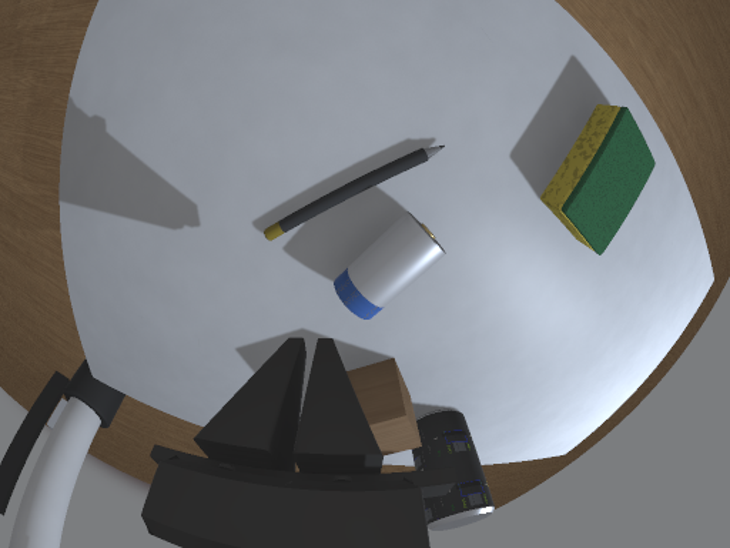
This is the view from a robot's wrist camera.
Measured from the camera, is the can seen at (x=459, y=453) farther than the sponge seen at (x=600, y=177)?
Yes
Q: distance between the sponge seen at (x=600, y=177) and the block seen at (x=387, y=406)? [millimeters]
Just about 214 mm.
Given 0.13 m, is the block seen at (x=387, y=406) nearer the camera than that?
No
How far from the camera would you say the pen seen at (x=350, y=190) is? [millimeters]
That's 154 mm.
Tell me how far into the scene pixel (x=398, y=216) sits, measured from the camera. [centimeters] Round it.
About 17 cm from the camera.
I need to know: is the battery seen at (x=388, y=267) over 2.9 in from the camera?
Yes
